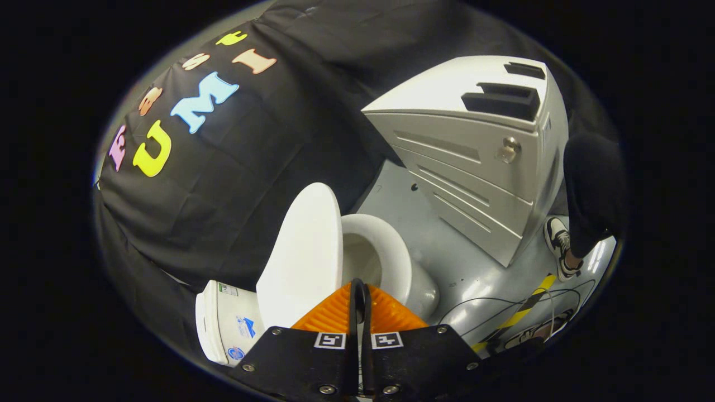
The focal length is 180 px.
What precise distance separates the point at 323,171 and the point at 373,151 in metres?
0.403

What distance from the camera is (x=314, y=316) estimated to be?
87 millimetres

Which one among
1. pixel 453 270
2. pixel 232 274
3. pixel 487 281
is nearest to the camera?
pixel 487 281

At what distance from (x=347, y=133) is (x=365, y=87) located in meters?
0.353

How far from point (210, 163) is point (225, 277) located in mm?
816

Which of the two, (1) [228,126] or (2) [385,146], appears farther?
(2) [385,146]

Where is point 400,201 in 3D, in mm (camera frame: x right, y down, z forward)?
(198, -39, 936)

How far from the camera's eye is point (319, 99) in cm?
85.5

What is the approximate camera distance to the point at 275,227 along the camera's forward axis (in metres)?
0.975

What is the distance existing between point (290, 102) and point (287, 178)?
0.498 metres

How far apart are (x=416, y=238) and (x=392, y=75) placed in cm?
86.0

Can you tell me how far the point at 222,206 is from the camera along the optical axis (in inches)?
30.15

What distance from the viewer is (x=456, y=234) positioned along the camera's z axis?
63.1 cm

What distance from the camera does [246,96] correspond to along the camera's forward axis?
0.631 meters

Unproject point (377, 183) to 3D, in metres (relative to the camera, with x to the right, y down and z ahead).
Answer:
(0.096, -0.177, 1.143)

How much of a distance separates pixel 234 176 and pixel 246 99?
48.4cm

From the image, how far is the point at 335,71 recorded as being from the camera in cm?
72.4

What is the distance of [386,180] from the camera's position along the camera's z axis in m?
1.107

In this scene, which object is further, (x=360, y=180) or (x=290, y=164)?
(x=360, y=180)

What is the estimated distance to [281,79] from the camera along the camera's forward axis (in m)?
0.687

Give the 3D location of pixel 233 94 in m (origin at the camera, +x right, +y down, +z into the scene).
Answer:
(-0.680, -0.687, 0.583)

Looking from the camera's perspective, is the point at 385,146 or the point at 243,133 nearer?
the point at 243,133

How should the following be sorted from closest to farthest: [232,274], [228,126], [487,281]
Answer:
[487,281] → [228,126] → [232,274]
